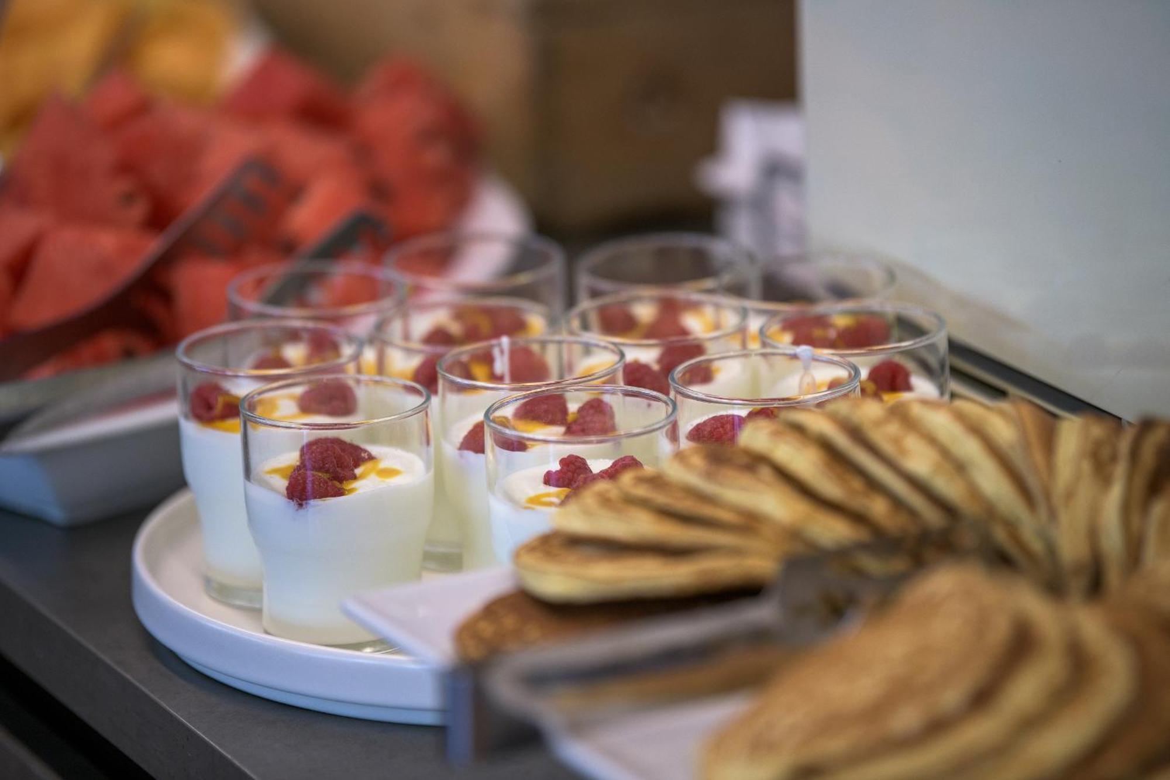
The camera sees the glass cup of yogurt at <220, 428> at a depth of 29 inches.
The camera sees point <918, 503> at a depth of 21 inches.
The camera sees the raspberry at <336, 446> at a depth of 26 inches.
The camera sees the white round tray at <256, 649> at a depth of 26 inches.
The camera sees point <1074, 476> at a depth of 21 inches.
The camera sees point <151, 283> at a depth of 36 inches.
